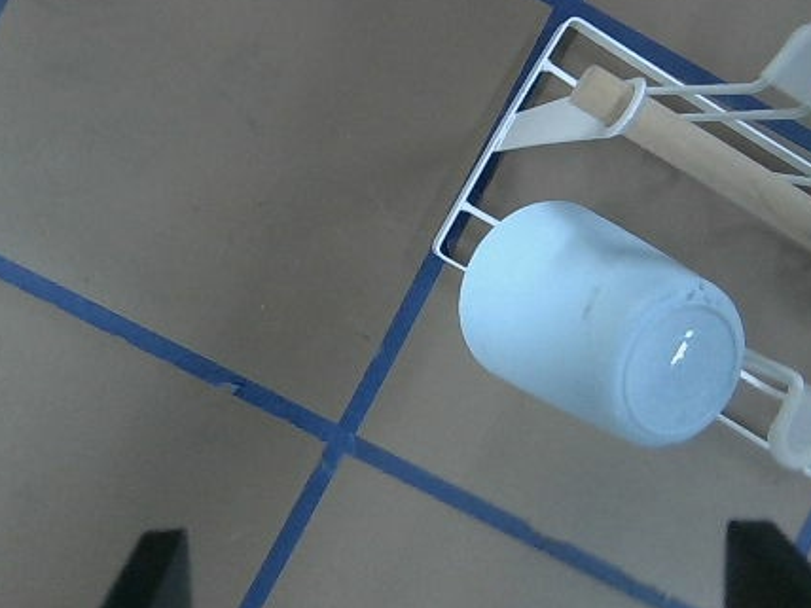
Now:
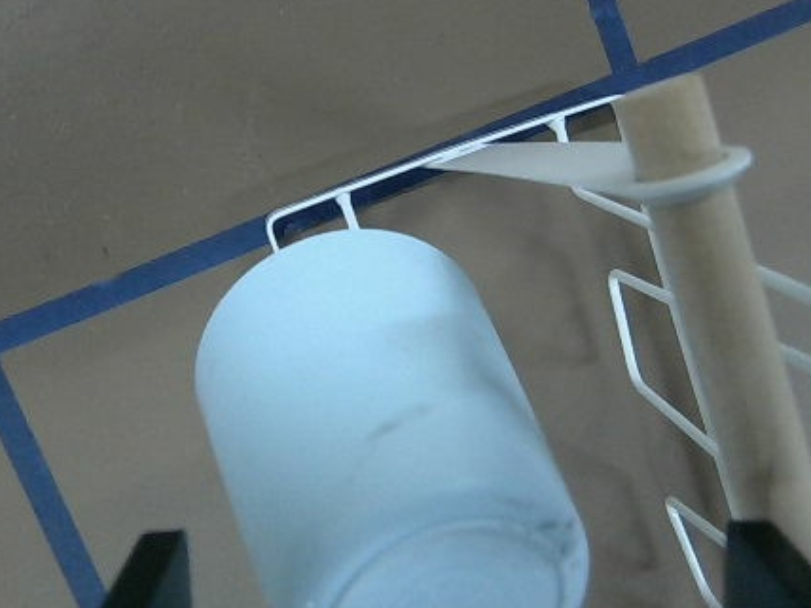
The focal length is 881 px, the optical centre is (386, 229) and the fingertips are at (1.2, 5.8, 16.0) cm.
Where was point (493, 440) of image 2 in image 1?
[640, 276]
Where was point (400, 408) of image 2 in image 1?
[587, 296]
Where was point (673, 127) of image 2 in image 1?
[601, 98]
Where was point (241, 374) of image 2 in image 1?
[503, 339]
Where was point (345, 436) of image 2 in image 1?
[572, 326]
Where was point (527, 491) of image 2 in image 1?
[670, 287]
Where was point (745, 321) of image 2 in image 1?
[700, 152]
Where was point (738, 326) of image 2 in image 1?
[699, 156]
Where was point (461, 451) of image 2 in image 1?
[628, 293]
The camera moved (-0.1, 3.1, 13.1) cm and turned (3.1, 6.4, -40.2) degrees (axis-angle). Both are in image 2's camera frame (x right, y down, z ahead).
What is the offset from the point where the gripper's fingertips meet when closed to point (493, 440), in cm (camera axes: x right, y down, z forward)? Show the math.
In image 1: (640, 276)
Lens distortion: small
Without the rotation = (640, 276) rotated by (-3.1, -6.4, 40.2) degrees = (441, 437)
Parallax in x = 441 - 493 = -52 px
Pixels from centre = 441 - 386 = 55 px
Depth = (focal length · move right - pixels from centre · move ahead) / parallax = (881 · (-0.1) - 55 · 13.1) / (-52) = (-88.1 - 720.5) / (-52) = -808.6 / (-52) = 15.6 cm
Right of the camera = (x - centre x) · depth / focal length = (493 - 386) · 15.6 / 881 = 1.9 cm
Down from the camera = (y - centre y) · depth / focal length = (440 - 229) · 15.6 / 881 = 3.7 cm
From the fingertips = (right, down, depth) - fingertips = (1.9, 3.7, 15.6) - (1.2, 5.8, 16.0) = (0.7, -2.1, -0.4) cm
Between the fingers? no
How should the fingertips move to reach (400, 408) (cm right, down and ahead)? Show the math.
In image 1: (587, 296)
Lens distortion: small, but the shift is too small to rely on once the turn is undone
Depth ≈ 16.5 cm
Right of the camera = (x - centre x) · depth / focal length = (400 - 386) · 16.5 / 881 = 0.3 cm
Down from the camera = (y - centre y) · depth / focal length = (408 - 229) · 16.5 / 881 = 3.4 cm
From the fingertips = (right, down, depth) - fingertips = (0.3, 3.4, 16.5) - (1.2, 5.8, 16.0) = (-0.9, -2.4, 0.5) cm
Between the fingers? no
